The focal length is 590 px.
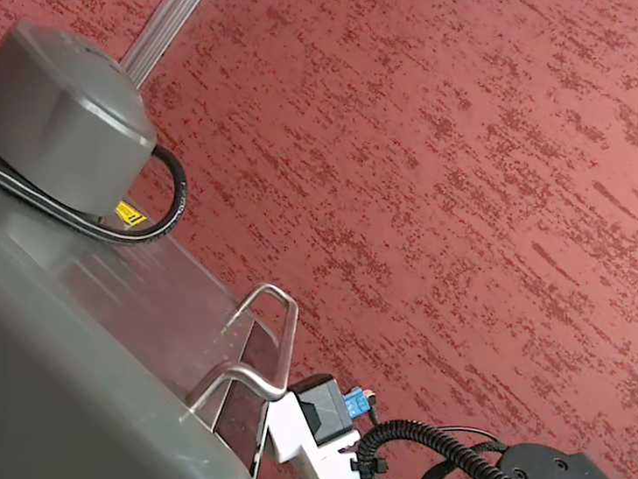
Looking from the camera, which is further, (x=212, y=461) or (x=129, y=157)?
(x=129, y=157)

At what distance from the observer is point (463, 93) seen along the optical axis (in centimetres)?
79.9

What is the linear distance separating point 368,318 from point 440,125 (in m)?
0.25

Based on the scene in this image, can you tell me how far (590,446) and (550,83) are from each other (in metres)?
0.39

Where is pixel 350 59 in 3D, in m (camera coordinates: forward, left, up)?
(0.843, -0.033, 0.226)

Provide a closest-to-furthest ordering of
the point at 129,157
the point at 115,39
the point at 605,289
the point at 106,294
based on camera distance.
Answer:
the point at 106,294 → the point at 129,157 → the point at 605,289 → the point at 115,39

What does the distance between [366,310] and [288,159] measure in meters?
0.23

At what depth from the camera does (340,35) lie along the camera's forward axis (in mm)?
850

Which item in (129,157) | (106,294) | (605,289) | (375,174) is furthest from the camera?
(375,174)

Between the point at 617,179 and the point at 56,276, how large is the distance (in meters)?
0.70

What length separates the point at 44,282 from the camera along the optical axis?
0.570 ft

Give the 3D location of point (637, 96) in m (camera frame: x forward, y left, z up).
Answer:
(0.750, -0.338, 0.143)

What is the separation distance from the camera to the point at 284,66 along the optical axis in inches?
34.15

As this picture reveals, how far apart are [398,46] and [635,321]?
0.41 metres

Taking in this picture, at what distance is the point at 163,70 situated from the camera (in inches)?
36.34

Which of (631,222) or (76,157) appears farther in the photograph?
(631,222)

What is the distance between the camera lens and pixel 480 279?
77.1cm

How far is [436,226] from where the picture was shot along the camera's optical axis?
791 mm

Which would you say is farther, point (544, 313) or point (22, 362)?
point (544, 313)

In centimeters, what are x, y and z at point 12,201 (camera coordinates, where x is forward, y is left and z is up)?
(19.8, 11.1, 1.3)

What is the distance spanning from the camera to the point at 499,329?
2.489 feet

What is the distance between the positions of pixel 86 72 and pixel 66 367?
10.7 centimetres

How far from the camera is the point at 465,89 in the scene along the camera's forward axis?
2.621 feet
